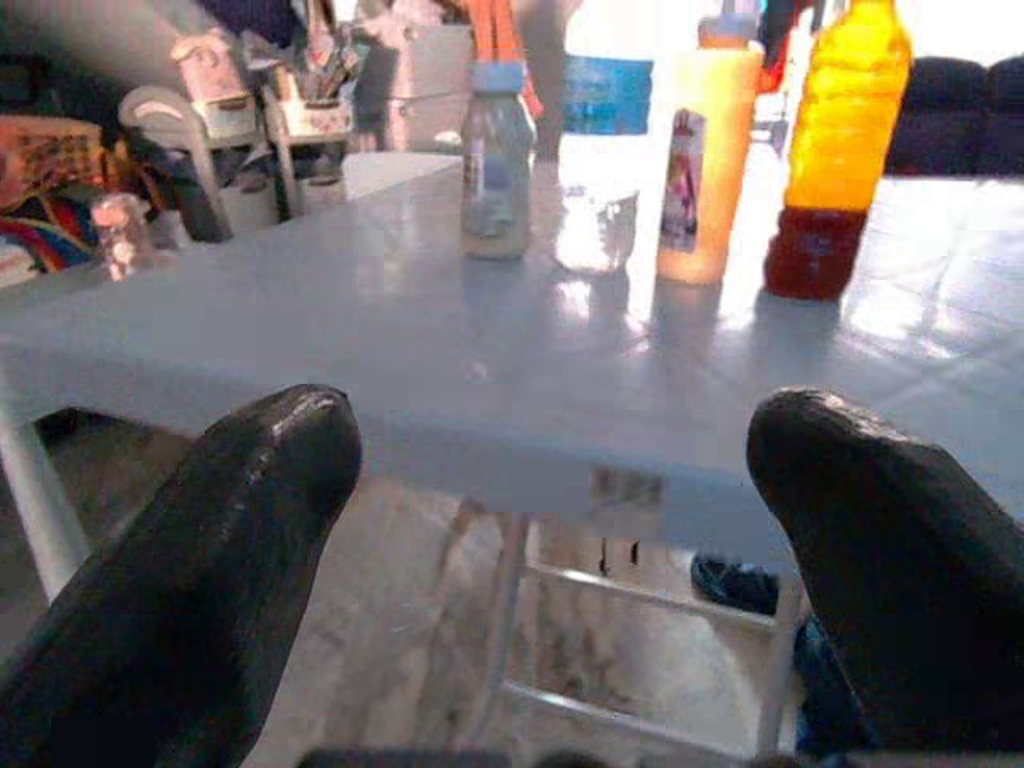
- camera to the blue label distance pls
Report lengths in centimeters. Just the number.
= 40.6
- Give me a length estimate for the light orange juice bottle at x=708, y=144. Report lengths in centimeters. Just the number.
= 14.9
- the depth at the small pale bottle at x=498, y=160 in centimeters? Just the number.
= 45.3
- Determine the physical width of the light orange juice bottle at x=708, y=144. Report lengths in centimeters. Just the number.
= 4.8
